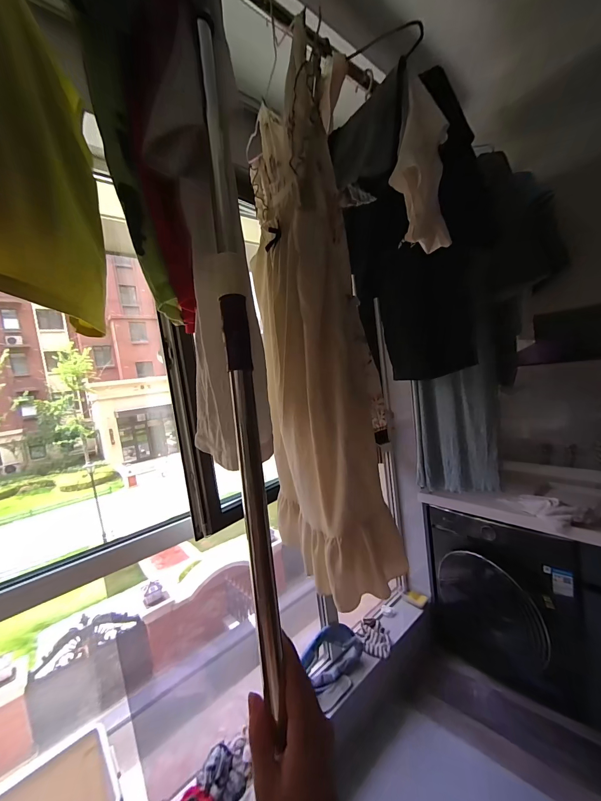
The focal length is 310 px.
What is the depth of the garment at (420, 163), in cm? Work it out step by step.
Endpoints: (417, 75), (420, 246)
Real size ≈ 31.4 cm
Size in the image = √((420 − 417)² + (246 − 75)²) = 171 px
Depth = focal length × real size / size in the image = 310 × 31.4 / 171 = 56.9 cm
